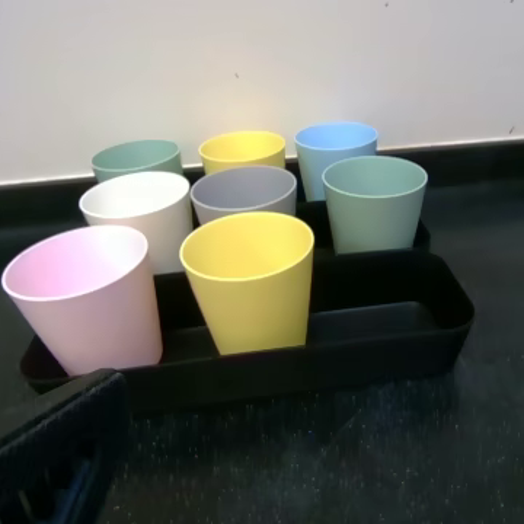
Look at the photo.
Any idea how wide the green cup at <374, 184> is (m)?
0.066

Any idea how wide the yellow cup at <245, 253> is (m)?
0.064

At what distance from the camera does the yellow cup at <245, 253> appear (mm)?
303

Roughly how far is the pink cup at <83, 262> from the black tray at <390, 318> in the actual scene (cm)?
20.4

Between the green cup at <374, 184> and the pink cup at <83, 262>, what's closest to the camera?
pink cup

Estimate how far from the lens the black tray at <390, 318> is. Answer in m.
0.335

